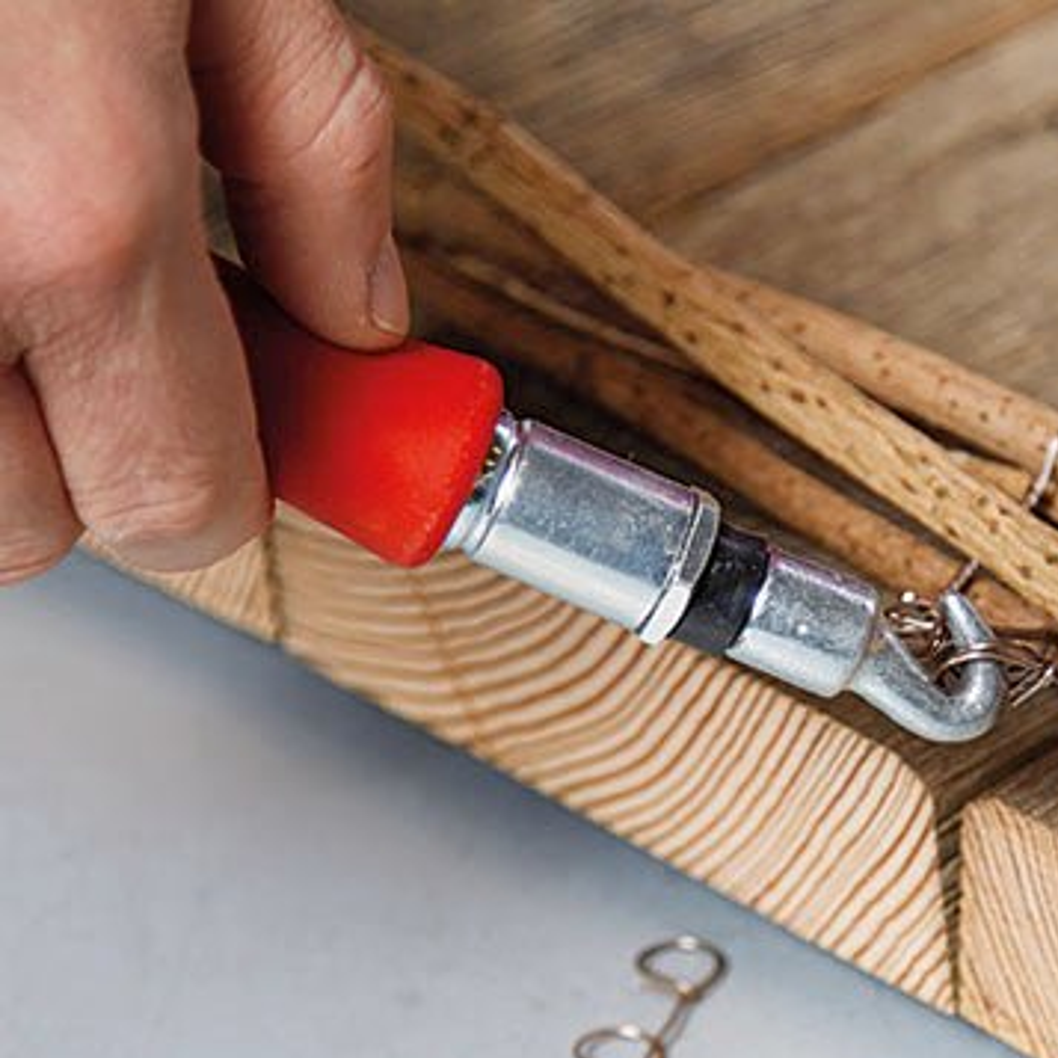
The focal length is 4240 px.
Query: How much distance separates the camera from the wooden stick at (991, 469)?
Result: about 58.4 cm
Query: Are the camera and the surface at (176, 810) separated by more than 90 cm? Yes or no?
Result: no
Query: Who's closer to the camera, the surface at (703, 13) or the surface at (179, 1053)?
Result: the surface at (179, 1053)
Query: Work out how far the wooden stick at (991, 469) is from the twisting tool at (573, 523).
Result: about 8.9 cm
